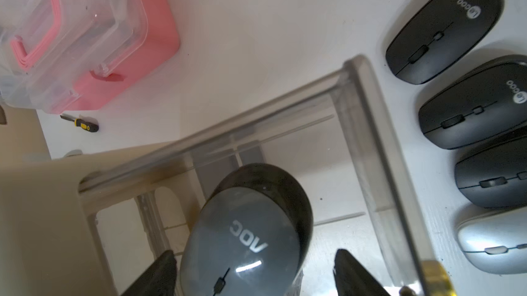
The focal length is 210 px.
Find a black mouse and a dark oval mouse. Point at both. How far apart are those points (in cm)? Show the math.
Black mouse: pixel (460, 14), depth ≈ 18.4 cm
Dark oval mouse: pixel (495, 98), depth ≈ 18.2 cm
Difference across the image ≈ 7.6 cm
Depth difference = 18.4 - 18.2 = 0.2 cm
Total distance = √(difference across the image² + depth difference²) = √(7.6² + 0.2²) = 7.6 cm
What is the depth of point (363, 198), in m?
0.25
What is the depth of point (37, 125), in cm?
50.2
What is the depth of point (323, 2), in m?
0.25
